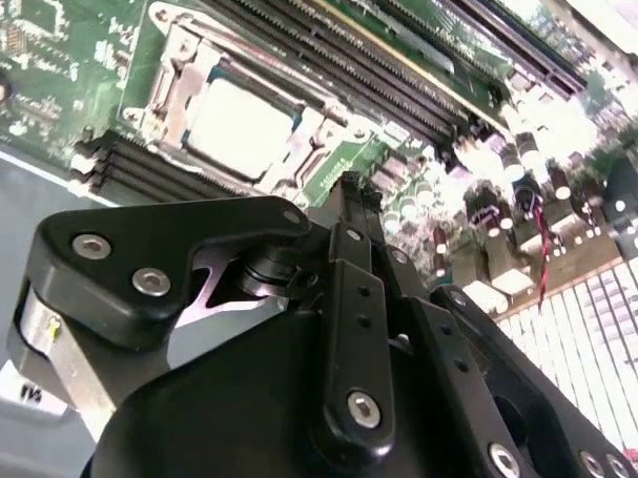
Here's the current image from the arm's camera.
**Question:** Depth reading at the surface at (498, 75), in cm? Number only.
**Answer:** 16.0

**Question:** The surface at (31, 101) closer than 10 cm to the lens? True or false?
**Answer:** False.

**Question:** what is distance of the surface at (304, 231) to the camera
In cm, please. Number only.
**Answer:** 11.2

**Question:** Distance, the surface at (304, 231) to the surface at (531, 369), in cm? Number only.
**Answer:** 6.5

